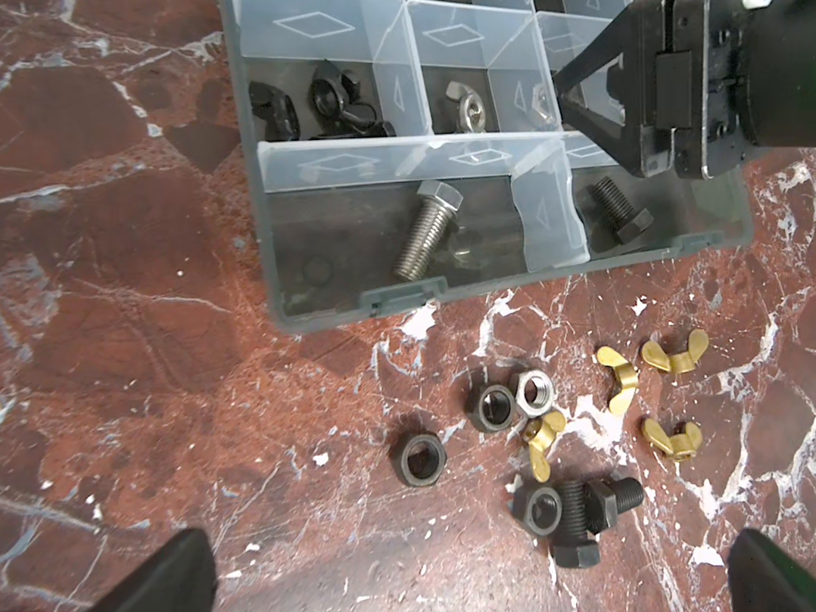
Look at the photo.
Suppose the picture is drawn on a screen starting at its top row. Which shows up first, the silver screw at pixel (441, 195) or the black bolt at pixel (572, 545)?
the silver screw

With y measured upward from the image's bottom edge, is the y of the silver screw at pixel (441, 195) greater than the y of the black bolt at pixel (572, 545)?
yes

Does a leftward nudge carry the black bolt at pixel (572, 545) away from the centre or toward the centre of the image?
toward the centre

Suppose the image is rotated so its right edge becomes the top edge. Would the silver screw at pixel (441, 195) be above or below the black bolt at pixel (572, 545)?
below

